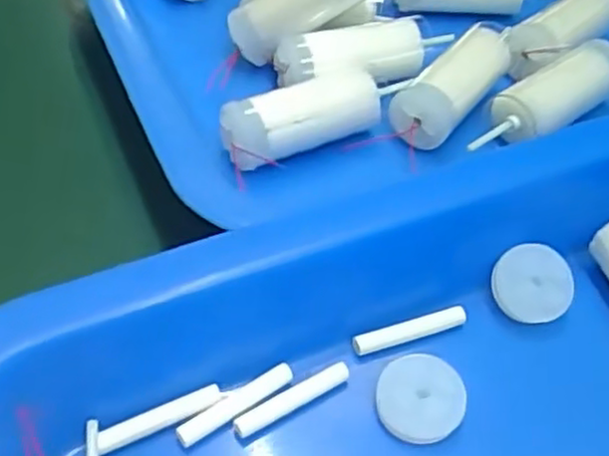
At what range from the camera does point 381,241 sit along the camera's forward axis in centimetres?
17.8

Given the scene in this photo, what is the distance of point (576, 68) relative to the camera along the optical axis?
0.242m

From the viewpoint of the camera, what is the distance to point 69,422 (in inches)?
6.23

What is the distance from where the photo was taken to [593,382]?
0.185 m

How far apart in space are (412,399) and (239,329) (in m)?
0.045

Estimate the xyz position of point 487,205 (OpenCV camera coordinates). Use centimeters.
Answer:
(4.7, -0.6, 18.7)

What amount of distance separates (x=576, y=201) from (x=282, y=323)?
0.089 metres

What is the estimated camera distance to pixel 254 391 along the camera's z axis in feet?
0.562

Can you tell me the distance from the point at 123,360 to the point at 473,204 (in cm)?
9.4

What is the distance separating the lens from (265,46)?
0.828 ft

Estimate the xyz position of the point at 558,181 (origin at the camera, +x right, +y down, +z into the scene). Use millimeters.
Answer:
(69, -13, 195)

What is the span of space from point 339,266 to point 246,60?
114 mm

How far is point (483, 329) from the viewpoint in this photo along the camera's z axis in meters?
0.191

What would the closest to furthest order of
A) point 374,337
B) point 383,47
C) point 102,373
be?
point 102,373 < point 374,337 < point 383,47

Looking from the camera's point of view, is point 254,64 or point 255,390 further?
point 254,64

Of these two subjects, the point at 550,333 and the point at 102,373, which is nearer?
the point at 102,373

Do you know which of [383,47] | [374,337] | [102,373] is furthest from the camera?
[383,47]

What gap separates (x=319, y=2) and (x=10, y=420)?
0.538 ft

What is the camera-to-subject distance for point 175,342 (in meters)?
0.172

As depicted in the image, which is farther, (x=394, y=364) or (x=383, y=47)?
(x=383, y=47)

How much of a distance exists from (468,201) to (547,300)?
0.113ft

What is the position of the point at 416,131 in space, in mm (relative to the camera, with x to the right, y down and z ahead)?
(36, -31, 234)

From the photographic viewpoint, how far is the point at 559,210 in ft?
0.651
